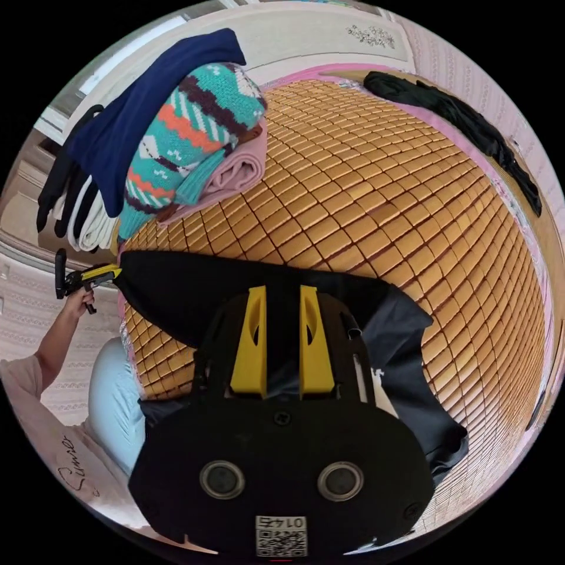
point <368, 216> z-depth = 17 cm
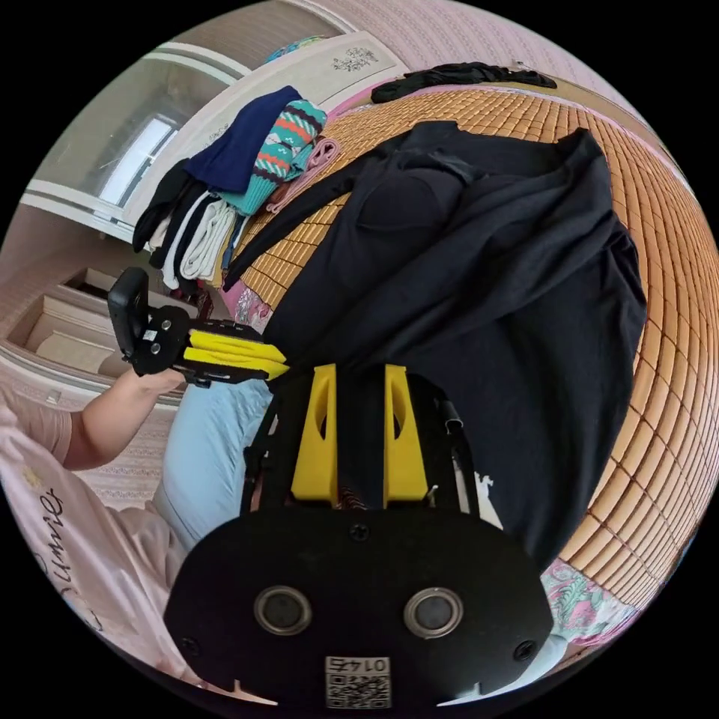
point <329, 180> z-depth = 28 cm
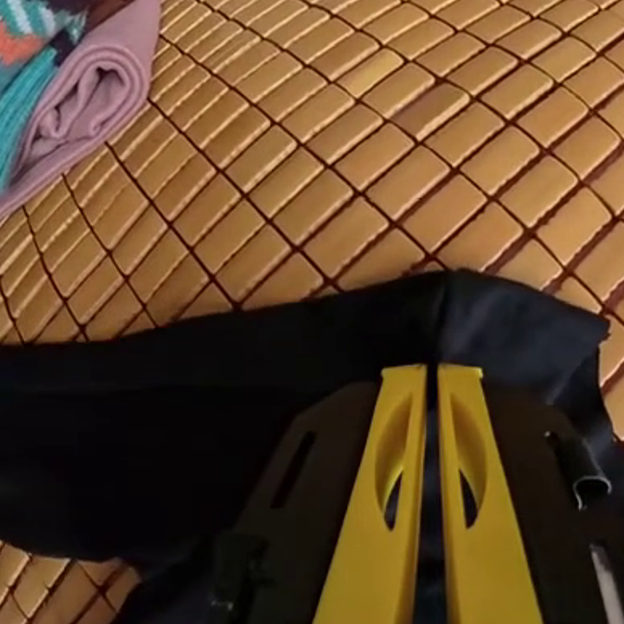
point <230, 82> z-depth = 26 cm
